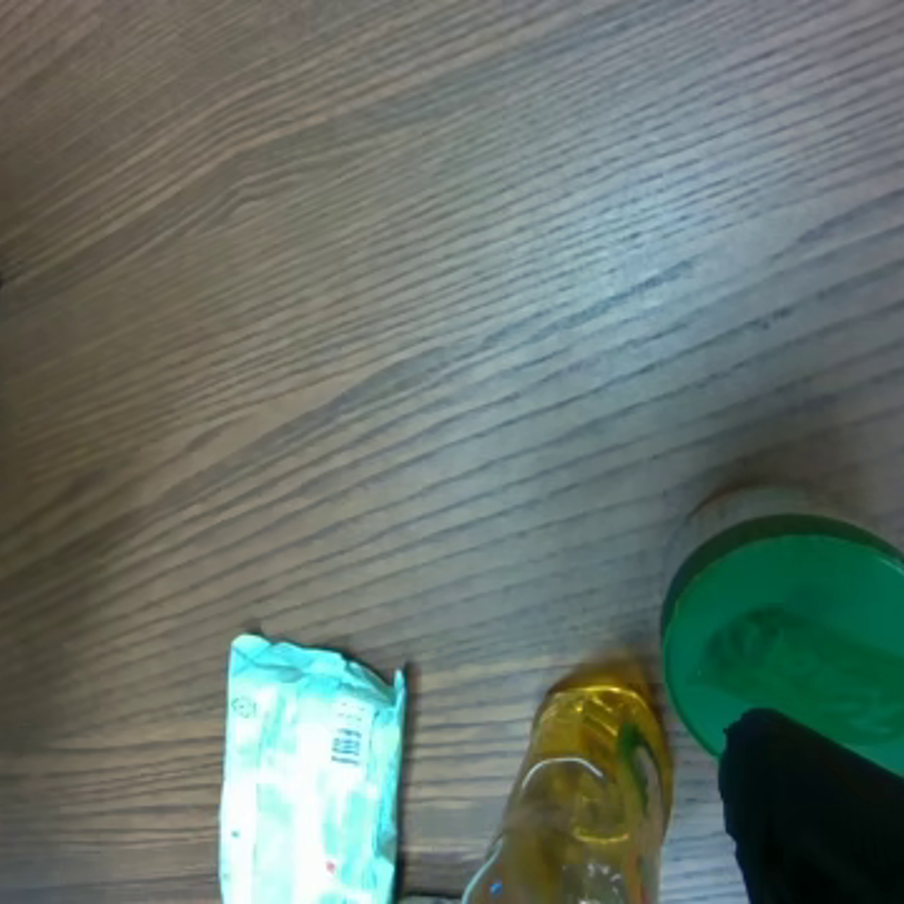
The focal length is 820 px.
The yellow bottle near column 573, row 855, relative to the gripper: left side or right side?
Answer:
Right.
Ignoring left-right and up-down, how far ahead of the fingers along the tool axis is the yellow bottle near column 573, row 855?
Answer:
75 mm.
100 mm forward along the gripper axis — would that still leave it short of the green-lidded jar near column 807, row 624?
Answer:
No.
How much left-right adjustment before the fingers are lined up with the green-lidded jar near column 807, row 624?
Answer:
111 mm right.
Vertical offset of the yellow bottle near column 573, row 855 w.r.t. gripper axis, tool frame.
Answer:
111 mm down.
